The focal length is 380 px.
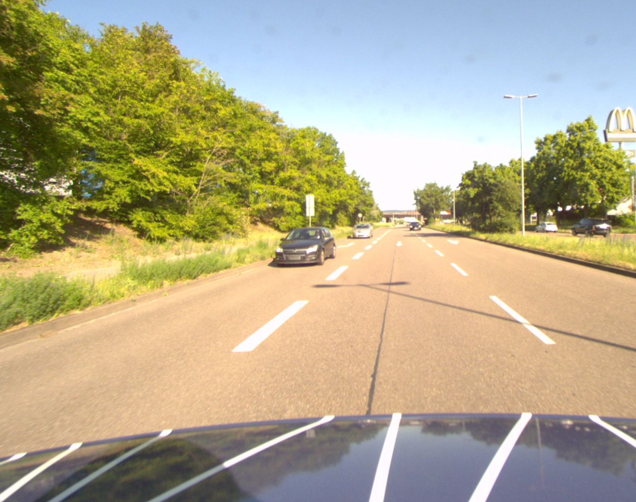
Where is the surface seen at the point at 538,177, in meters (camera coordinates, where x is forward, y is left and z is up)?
(61.16, -39.35, 12.89)

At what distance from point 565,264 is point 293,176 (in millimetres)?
26842

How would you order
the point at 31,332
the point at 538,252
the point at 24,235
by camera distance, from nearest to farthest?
1. the point at 31,332
2. the point at 24,235
3. the point at 538,252

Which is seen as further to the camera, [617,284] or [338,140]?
[338,140]

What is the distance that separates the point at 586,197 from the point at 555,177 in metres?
11.3

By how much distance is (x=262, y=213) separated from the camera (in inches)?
1458

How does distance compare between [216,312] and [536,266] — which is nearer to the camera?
[216,312]

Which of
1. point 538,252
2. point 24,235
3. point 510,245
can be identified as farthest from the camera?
point 510,245

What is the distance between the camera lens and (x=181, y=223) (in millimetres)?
21288

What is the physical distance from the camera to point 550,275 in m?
9.57

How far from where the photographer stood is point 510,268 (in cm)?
1133

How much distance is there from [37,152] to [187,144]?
8.54 metres

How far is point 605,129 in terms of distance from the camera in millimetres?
54184

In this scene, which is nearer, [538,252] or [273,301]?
[273,301]

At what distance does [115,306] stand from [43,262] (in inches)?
255

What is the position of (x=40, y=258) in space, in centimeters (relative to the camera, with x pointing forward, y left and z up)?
(1379, 815, -13)

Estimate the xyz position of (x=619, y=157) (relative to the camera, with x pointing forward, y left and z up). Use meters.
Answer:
(45.00, -41.70, 12.76)

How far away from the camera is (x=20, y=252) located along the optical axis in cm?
1314

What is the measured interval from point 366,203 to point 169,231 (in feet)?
198

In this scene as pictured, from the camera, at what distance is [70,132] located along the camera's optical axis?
12.5 meters

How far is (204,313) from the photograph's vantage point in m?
8.32

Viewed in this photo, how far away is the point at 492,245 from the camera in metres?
20.1

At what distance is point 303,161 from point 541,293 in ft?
111
